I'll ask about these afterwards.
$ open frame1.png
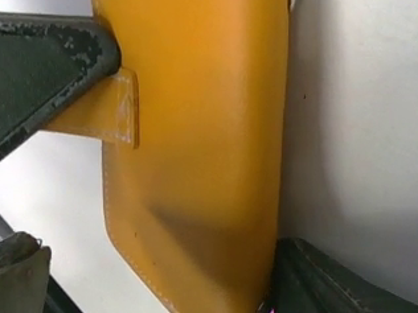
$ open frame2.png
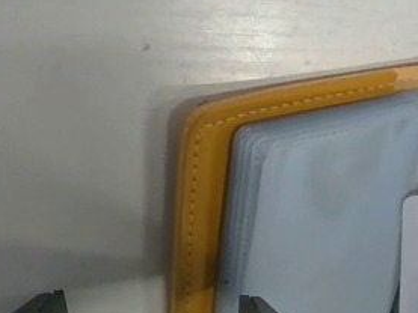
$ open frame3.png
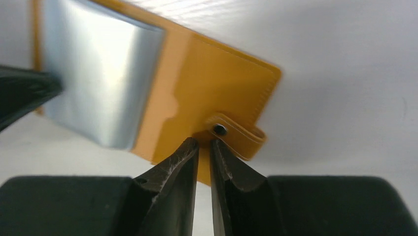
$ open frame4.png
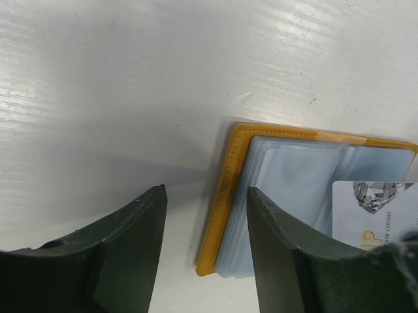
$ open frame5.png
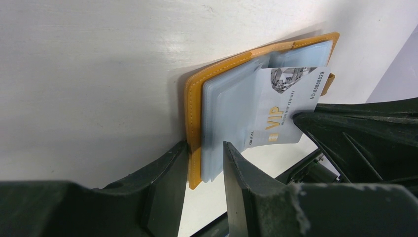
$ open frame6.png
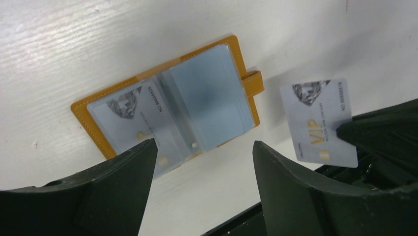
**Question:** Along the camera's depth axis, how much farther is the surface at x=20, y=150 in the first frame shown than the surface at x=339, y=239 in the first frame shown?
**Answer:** 19.6 centimeters

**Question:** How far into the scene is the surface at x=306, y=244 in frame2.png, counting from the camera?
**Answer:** 15.8 centimeters

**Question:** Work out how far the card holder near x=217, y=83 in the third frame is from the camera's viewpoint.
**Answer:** 13.8 centimeters

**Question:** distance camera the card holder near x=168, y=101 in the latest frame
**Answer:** 19.4 centimeters

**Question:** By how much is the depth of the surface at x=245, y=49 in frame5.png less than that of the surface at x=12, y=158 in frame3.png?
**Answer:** 6.3 centimeters

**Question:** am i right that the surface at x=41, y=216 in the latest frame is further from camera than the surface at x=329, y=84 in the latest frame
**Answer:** no

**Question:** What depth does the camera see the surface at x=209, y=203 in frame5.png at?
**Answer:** 23.9 centimeters

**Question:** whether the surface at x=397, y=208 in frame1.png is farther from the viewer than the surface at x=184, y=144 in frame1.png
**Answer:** no

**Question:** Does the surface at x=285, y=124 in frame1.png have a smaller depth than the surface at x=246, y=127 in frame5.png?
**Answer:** yes

